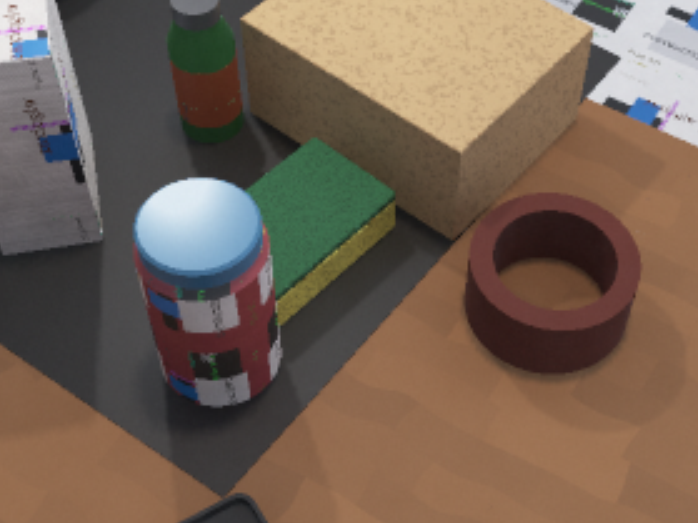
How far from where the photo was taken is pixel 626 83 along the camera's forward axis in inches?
84.83

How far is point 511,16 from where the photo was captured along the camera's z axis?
811 millimetres

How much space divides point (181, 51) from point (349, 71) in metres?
0.11

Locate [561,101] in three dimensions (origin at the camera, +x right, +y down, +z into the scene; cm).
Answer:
(14.3, -10.8, 83.0)

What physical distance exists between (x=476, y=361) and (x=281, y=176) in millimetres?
172

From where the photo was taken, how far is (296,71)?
80.4cm

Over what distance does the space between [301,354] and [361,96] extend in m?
0.16

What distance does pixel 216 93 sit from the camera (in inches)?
32.51

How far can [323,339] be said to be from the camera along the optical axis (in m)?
0.76

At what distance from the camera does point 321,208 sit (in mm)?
781

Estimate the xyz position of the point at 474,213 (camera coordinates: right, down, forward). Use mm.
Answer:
(82, -31, 811)

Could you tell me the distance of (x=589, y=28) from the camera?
804mm

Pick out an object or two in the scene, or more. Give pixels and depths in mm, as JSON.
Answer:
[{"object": "box", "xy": [416, 68], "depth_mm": 782}, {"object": "sponge", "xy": [318, 221], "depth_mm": 775}]

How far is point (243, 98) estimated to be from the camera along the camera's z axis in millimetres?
886
